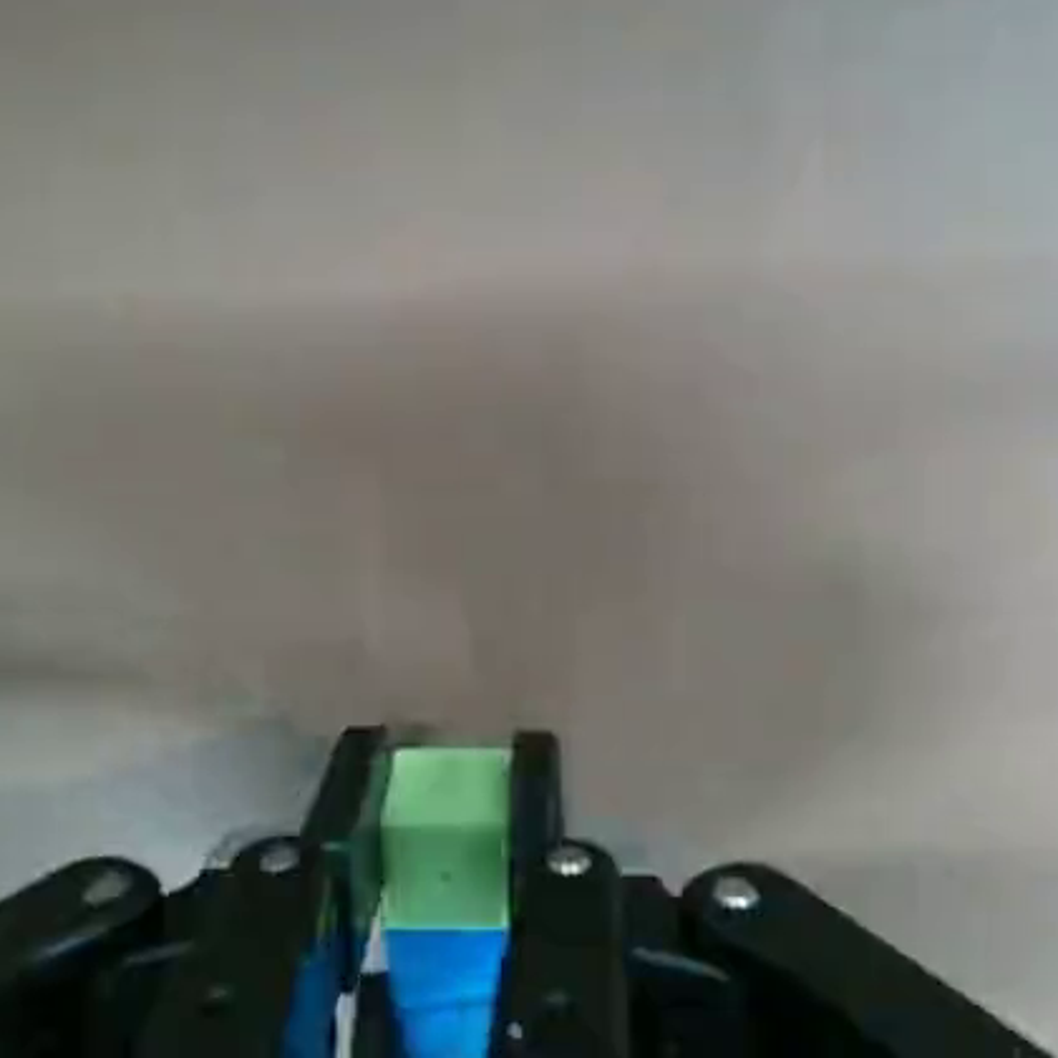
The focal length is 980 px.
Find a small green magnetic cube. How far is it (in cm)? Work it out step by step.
Pixel: (442, 817)
Opposite edges: (445, 749), (445, 928)
Size in pixels = 928 − 749 = 179 px
Physical size ≈ 2.5 cm
Depth = focal length × physical size / size in pixels = 980 × 2.5 / 179 = 13.7 cm
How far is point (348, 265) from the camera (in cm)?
15.9
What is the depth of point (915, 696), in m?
0.18
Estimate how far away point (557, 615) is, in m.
0.17
